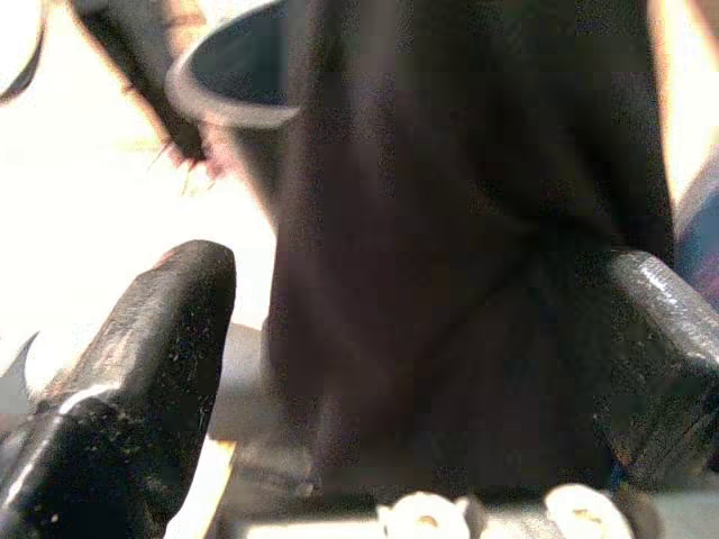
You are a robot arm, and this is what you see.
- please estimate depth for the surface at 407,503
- 6.1 cm.
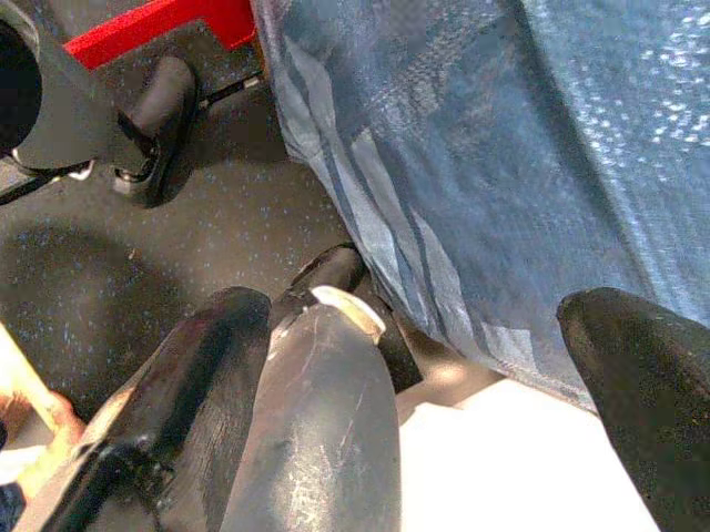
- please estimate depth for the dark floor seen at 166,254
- 60.7 cm.
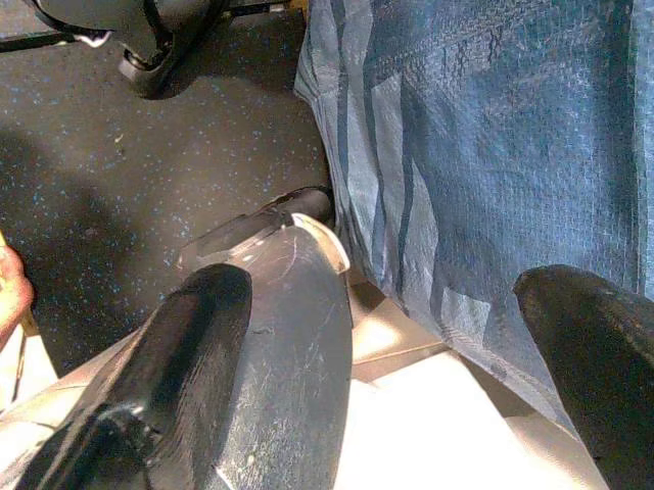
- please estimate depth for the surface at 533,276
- 9.8 cm.
